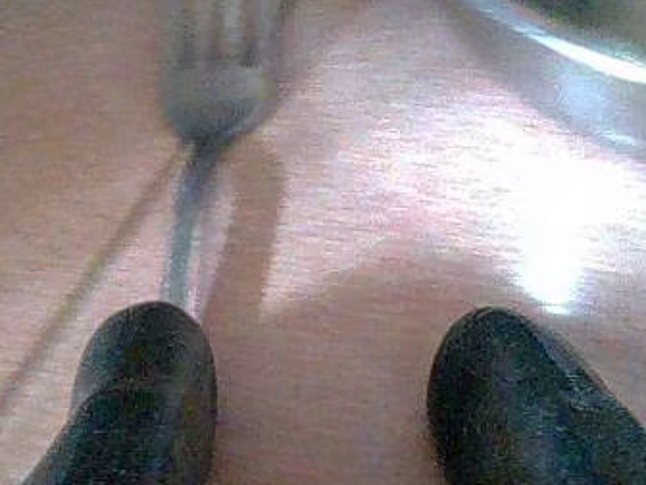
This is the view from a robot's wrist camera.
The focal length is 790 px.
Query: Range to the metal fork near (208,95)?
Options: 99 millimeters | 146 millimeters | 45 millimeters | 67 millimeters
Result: 146 millimeters
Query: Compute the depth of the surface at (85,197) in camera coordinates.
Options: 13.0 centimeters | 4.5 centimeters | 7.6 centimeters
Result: 13.0 centimeters
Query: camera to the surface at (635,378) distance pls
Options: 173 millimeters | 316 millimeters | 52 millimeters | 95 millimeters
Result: 95 millimeters
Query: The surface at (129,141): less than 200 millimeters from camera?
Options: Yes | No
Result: Yes
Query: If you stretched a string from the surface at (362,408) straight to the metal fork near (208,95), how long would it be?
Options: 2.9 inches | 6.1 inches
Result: 2.9 inches
